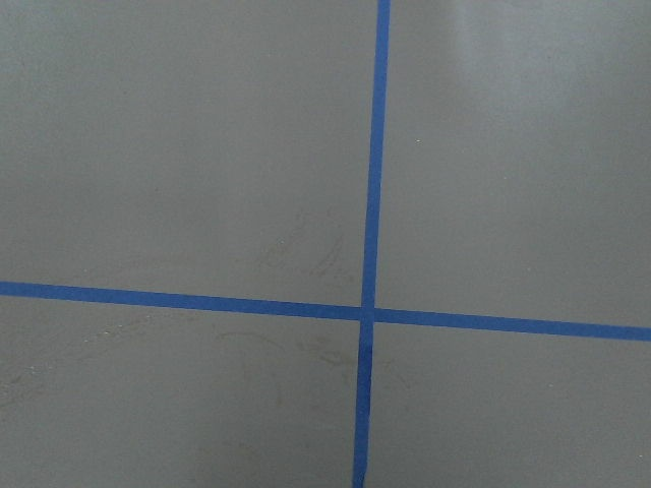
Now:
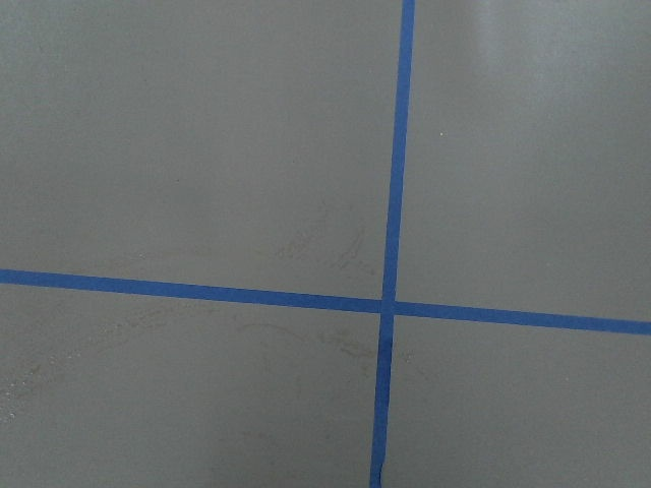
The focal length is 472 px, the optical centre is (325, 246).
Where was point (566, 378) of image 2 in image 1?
[548, 384]
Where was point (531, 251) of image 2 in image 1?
[511, 256]
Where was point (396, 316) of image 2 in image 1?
[375, 323]
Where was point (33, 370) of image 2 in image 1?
[13, 381]
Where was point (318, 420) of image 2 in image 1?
[298, 429]
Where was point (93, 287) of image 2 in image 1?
[73, 297]
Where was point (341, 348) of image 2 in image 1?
[320, 355]
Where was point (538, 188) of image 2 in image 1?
[517, 193]
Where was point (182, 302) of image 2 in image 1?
[162, 311]
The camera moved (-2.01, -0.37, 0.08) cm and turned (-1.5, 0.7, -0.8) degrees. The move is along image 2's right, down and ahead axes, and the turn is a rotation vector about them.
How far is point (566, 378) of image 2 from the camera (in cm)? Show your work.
In image 1: (548, 384)
Lens distortion: small
With the camera's turn undone = (548, 384) rotated by (1.5, -0.7, 0.8) degrees = (538, 373)
Shift in x = 538 − 566 = -28 px
Pixels from centre = 538 − 325 = 213 px
Depth = (focal length × move right − pixels from centre × move ahead) ÷ shift = (472 × (-2.01) − 213 × 0.08) ÷ (-28) = (-948.72 − 17.04) ÷ (-28) = -965.76 ÷ (-28) = 34.5 cm
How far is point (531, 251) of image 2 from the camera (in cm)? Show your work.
In image 1: (511, 256)
Lens distortion: small
With the camera's turn undone = (511, 256) rotated by (1.5, -0.7, 0.8) degrees = (504, 246)
Shift in x = 504 − 531 = -27 px
Pixels from centre = 504 − 325 = 179 px
Depth = (focal length × move right − pixels from centre × move ahead) ÷ shift = (472 × (-2.01) − 179 × 0.08) ÷ (-27) = (-948.72 − 14.32) ÷ (-27) = -963.04 ÷ (-27) = 35.7 cm
